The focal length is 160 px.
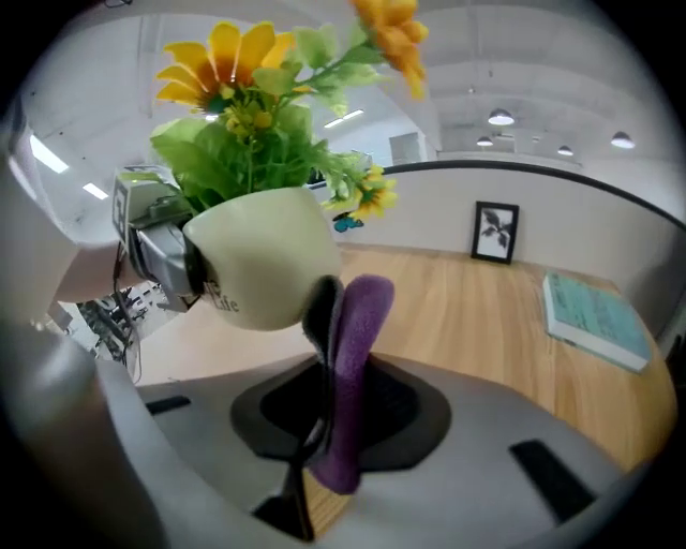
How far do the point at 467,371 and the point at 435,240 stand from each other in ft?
1.282

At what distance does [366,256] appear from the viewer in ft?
1.660

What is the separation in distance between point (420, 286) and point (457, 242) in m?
0.224

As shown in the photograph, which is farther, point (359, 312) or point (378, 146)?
point (378, 146)

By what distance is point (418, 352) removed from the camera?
19.8 cm

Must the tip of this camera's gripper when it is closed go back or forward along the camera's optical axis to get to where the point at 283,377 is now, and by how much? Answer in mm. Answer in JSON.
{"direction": "back", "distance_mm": 42}

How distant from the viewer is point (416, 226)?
46.7cm

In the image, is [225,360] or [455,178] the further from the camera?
[455,178]

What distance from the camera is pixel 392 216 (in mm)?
498

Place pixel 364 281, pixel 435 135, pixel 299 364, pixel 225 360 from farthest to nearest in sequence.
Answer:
pixel 435 135 → pixel 225 360 → pixel 364 281 → pixel 299 364

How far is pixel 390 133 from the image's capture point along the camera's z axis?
353.8cm

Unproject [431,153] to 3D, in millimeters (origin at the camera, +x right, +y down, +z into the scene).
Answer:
(2665, -3513, 3868)

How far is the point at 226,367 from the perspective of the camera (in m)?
0.216

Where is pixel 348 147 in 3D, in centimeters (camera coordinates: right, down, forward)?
(18.8, -383.7, 431.1)

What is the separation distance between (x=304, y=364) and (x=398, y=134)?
206.62 inches

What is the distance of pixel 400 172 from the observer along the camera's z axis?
414mm

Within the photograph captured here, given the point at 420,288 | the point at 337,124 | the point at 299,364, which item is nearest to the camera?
the point at 299,364

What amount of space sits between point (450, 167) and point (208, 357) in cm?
70.0

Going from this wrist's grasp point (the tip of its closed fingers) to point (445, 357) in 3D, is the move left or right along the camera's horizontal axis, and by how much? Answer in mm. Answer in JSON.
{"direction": "right", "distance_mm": 144}

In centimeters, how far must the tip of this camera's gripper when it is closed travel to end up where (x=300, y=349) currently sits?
16.3

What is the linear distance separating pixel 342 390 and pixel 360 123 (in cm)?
571.2

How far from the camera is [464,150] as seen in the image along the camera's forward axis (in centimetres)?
369.8

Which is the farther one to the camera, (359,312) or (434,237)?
(434,237)

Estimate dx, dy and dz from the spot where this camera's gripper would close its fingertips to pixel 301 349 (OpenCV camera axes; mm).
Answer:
(-59, 73, 132)

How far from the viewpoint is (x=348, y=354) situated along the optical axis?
8.3 centimetres

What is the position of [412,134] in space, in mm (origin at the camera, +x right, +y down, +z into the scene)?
(1857, -3647, 3365)

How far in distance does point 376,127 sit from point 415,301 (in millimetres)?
5331
